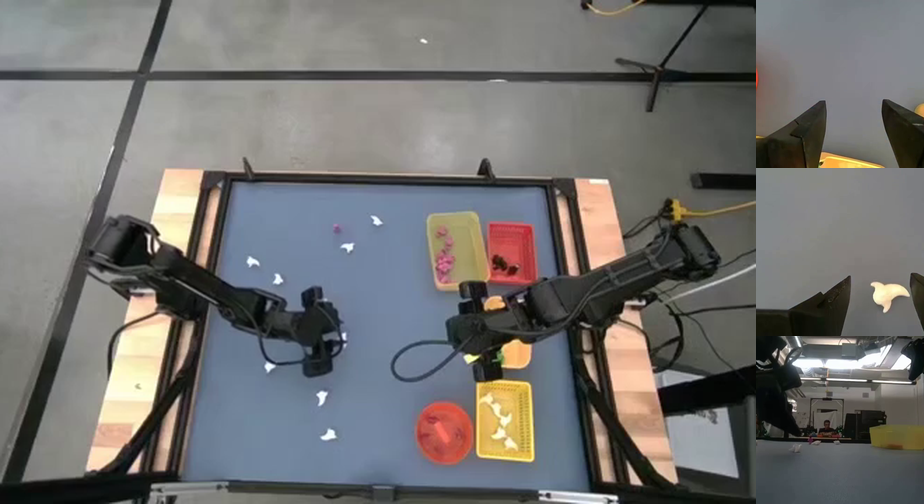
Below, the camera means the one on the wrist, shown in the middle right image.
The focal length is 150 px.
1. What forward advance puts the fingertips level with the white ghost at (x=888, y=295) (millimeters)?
10 mm
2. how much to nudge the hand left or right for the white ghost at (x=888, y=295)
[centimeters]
Right: 1.1 cm
